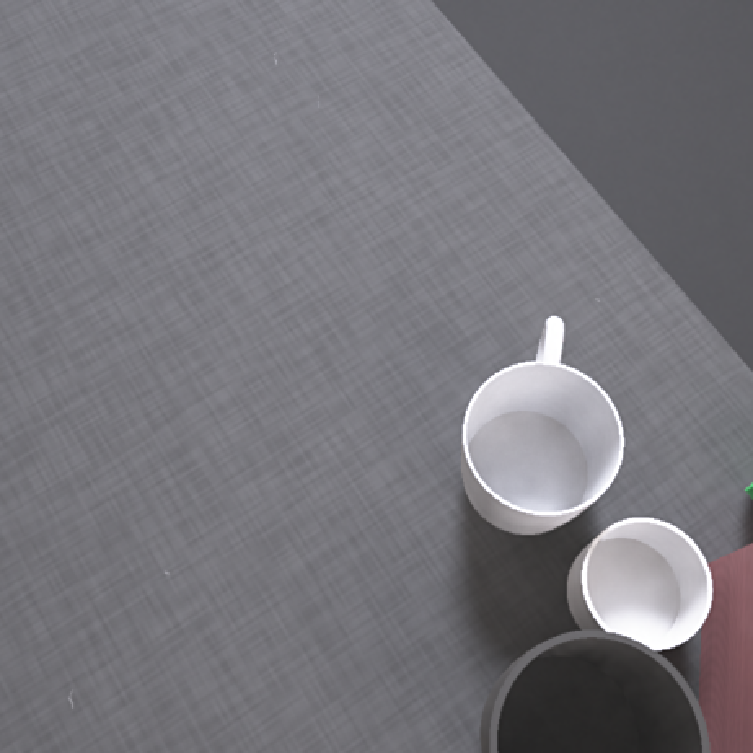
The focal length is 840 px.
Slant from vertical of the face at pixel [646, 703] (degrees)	3
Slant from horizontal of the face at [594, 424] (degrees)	87
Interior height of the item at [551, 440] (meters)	0.07
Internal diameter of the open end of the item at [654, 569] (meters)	0.07
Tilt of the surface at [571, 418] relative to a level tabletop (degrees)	85
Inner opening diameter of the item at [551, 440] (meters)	0.08
